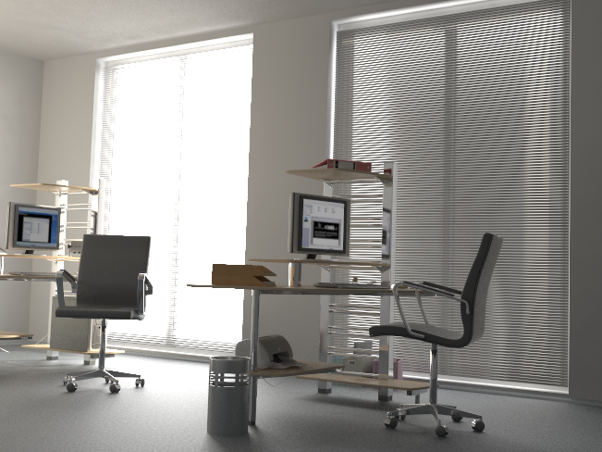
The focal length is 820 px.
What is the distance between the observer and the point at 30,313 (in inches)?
341

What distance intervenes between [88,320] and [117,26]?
269 centimetres

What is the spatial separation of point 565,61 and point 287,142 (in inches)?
93.7

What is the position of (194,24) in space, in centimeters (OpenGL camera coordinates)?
(-95, 179, -730)

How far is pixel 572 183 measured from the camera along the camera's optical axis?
562cm

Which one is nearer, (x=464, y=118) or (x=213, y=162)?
(x=464, y=118)

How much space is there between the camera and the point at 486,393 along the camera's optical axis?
583cm

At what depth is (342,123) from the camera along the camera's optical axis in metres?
6.77

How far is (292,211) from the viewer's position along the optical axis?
5065 millimetres

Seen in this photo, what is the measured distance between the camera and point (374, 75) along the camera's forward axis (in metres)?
6.62

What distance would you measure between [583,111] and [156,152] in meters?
4.18

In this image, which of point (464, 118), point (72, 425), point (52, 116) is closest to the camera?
point (72, 425)

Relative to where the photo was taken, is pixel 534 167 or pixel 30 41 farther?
pixel 30 41

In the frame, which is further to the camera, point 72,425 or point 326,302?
point 326,302

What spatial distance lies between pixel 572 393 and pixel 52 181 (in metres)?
5.63

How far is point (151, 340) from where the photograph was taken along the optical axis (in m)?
7.77

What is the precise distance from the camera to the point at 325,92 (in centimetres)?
680

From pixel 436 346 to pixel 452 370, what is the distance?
5.58 ft

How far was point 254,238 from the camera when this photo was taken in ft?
23.3

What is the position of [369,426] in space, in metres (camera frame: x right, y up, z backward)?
(0.37, -1.08, -4.43)

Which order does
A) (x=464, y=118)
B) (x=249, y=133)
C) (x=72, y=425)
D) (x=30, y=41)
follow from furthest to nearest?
(x=30, y=41), (x=249, y=133), (x=464, y=118), (x=72, y=425)

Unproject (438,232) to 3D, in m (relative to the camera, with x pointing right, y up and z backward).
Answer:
(1.05, -0.05, -6.22)

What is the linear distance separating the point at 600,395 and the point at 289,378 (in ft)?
7.49
